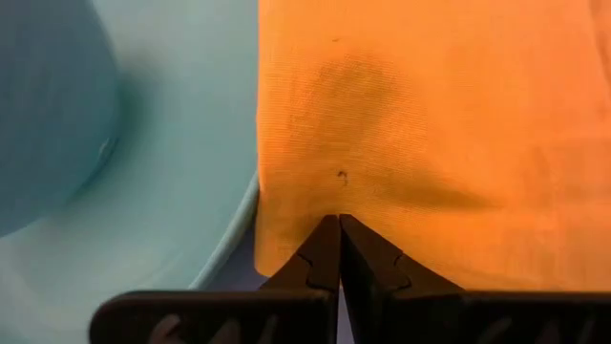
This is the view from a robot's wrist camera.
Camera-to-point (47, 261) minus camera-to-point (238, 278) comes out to 2.1 cm.
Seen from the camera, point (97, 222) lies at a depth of 15.3 cm.
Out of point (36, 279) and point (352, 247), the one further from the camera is point (36, 279).
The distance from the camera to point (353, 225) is 9.4 cm.
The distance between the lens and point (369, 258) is 7.1 cm.
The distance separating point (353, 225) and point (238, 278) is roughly 6.3 cm.
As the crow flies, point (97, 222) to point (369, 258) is 14.4 cm.
